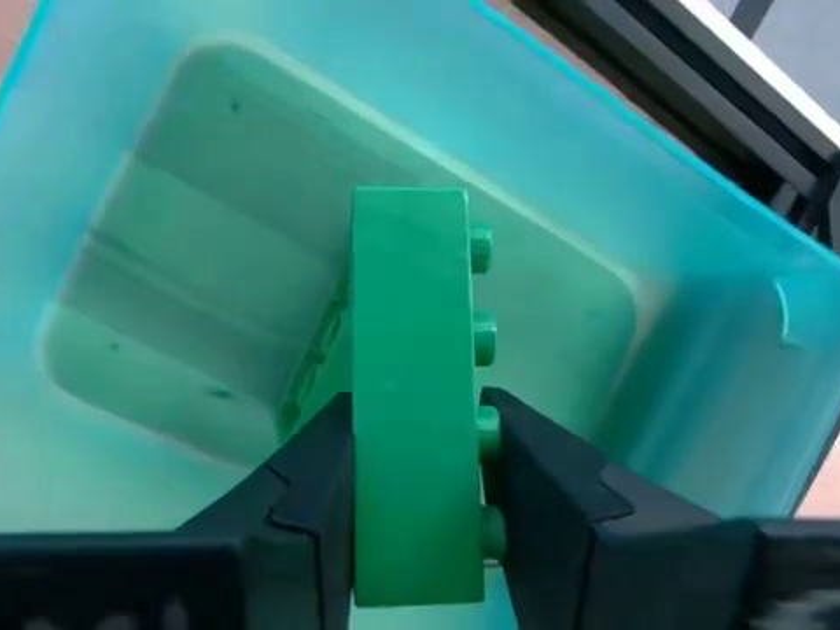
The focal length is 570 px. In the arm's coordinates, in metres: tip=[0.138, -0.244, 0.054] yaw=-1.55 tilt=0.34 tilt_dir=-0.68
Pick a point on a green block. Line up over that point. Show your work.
Green block: pixel (410, 350)
Spot straight below the gripper: (423, 412)
Error right in the picture: about -0.008 m
Error up in the picture: about 0.015 m
Picture right, in the arm's axes = (cos(yaw), sin(yaw)) = (cos(-1.55), sin(-1.55)) = (0.021, -1.000)
Picture up, in the arm's axes = (-sin(yaw), cos(yaw)) = (1.000, 0.021)
Move = error right * picture right + error up * picture up = -0.008 * (0.021, -1.000) + 0.015 * (1.000, 0.021) = (0.015, 0.008) m
Target = tip + move = (0.138, -0.244) + (0.015, 0.008) = (0.153, -0.236) m
Length of the move = sqrt(0.015^2 + 0.008^2) = 0.017 m
Lined up to begin with (within 0.02 m)? 0.017 < 0.02, so yes
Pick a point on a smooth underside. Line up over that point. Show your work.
Smooth underside: pixel (384, 506)
Spot straight below the gripper: (423, 412)
Error right in the picture: about -0.014 m
Error up in the picture: about -0.008 m
Picture right, in the arm's axes = (cos(yaw), sin(yaw)) = (cos(-1.55), sin(-1.55)) = (0.021, -1.000)
Picture up, in the arm's axes = (-sin(yaw), cos(yaw)) = (1.000, 0.021)
Move = error right * picture right + error up * picture up = -0.014 * (0.021, -1.000) + (-0.008) * (1.000, 0.021) = (-0.008, 0.014) m
Target = tip + move = (0.138, -0.244) + (-0.008, 0.014) = (0.130, -0.230) m
Length of the move = sqrt((-0.008)^2 + 0.014^2) = 0.016 m
Lined up to begin with (within 0.02 m)? 0.016 < 0.02, so yes
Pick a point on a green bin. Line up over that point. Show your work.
Green bin: pixel (147, 368)
Spot straight below the gripper: (423, 412)
Error right in the picture: about -0.060 m
Error up in the picture: about -0.001 m
Picture right, in the arm's axes = (cos(yaw), sin(yaw)) = (cos(-1.55), sin(-1.55)) = (0.021, -1.000)
Picture up, in the arm's axes = (-sin(yaw), cos(yaw)) = (1.000, 0.021)
Move = error right * picture right + error up * picture up = -0.060 * (0.021, -1.000) + (-0.001) * (1.000, 0.021) = (-0.002, 0.060) m
Target = tip + move = (0.138, -0.244) + (-0.002, 0.060) = (0.136, -0.184) m
Length of the move = sqrt((-0.002)^2 + 0.060^2) = 0.060 m
Lined up to begin with (within 0.02 m)? 0.060 >= 0.02, so no
